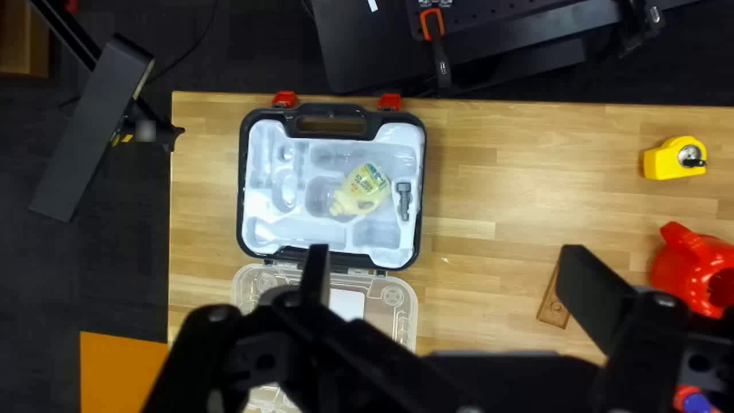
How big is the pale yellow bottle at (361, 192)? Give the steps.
Physical size ~ 8.7 cm
Edges: (339, 214), (382, 172)
Size in the image = sqrt((382 - 339)**2 + (214 - 172)**2) = 60 px
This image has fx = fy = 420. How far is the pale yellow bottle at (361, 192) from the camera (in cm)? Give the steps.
Depth = focal length * physical size / size in the image = 420 * 8.7 / 60 = 60.9 cm
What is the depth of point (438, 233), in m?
0.648
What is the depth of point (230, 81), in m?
1.520
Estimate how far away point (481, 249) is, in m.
0.639
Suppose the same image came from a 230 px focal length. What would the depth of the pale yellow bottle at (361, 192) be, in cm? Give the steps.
Depth = focal length * physical size / size in the image = 230 * 8.7 / 60 = 33.3 cm
